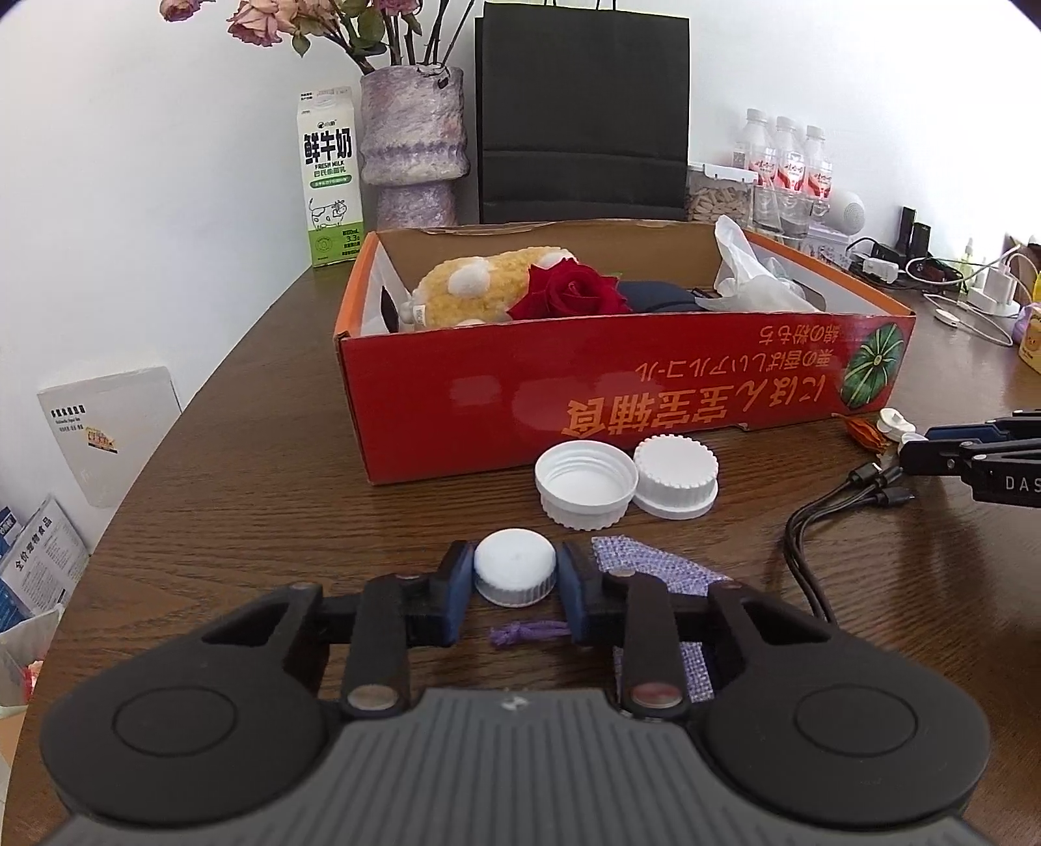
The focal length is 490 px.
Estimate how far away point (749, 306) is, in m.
0.26
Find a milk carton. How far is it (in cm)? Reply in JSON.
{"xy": [326, 133], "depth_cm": 46.8}
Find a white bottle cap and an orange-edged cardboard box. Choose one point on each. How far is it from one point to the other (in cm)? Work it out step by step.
White bottle cap: at (514, 562), depth ≈ 14.5 cm
Orange-edged cardboard box: at (472, 397), depth ≈ 19.0 cm
Difference across the image ≈ 5.6 cm
Depth difference = 19.0 - 14.5 = 4.5 cm
Straight-line distance = √(difference across the image² + depth difference²) = √(5.6² + 4.5²) = 7.2 cm
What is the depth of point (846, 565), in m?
0.16
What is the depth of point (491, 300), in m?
0.25
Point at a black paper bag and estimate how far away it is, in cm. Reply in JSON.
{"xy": [583, 95], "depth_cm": 46.7}
